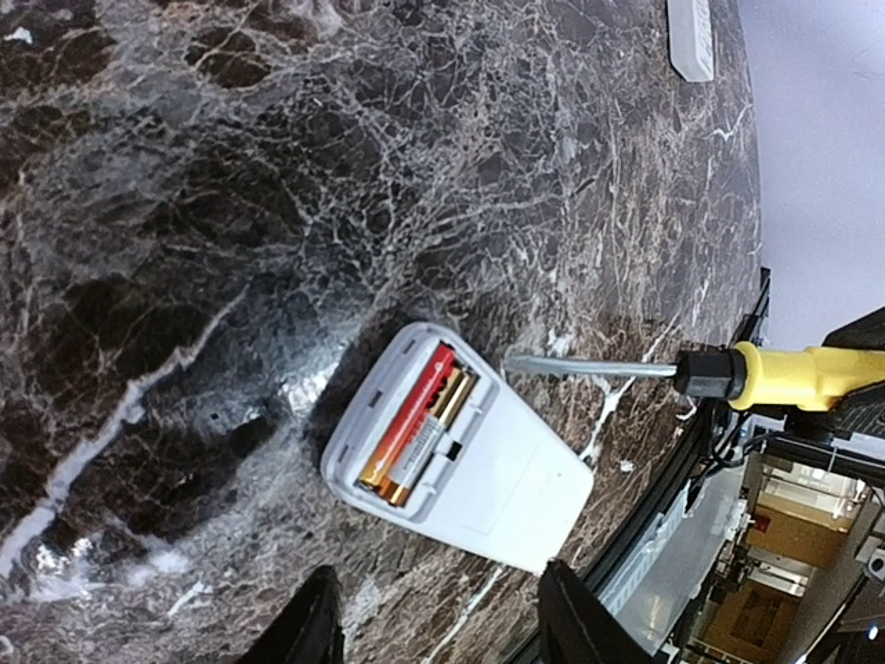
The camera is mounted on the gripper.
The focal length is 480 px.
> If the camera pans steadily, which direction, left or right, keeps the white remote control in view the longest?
Right.
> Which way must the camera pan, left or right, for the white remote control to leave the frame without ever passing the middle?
Left.
